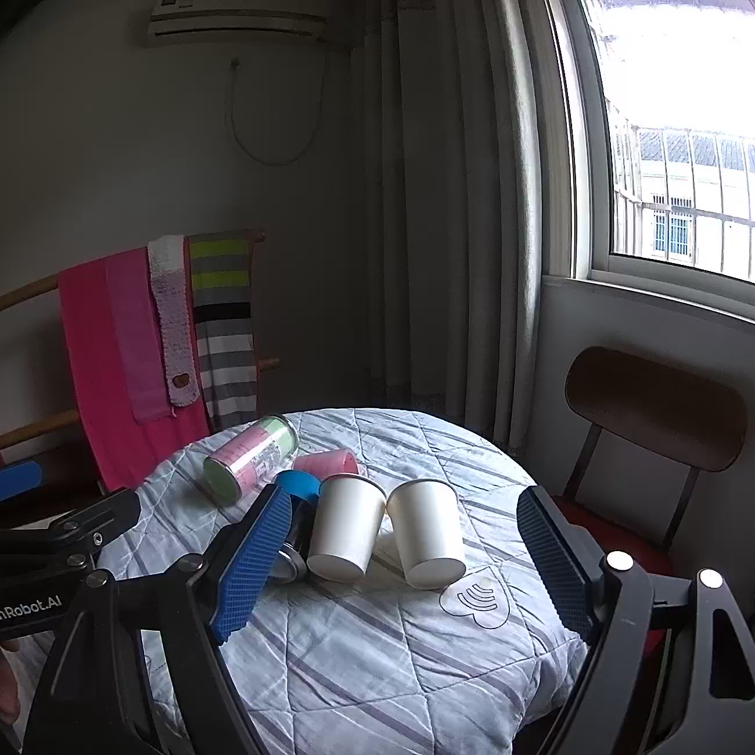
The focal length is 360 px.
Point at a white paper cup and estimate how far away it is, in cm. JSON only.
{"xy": [423, 507], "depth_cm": 30.7}
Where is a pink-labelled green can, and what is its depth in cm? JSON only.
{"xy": [249, 460], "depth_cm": 40.4}
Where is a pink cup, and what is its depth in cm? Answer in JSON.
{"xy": [323, 465], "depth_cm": 39.0}
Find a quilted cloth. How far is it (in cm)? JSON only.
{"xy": [378, 664], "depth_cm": 21.5}
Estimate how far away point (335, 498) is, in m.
0.32
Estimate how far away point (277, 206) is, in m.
1.29
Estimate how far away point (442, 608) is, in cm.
26.4
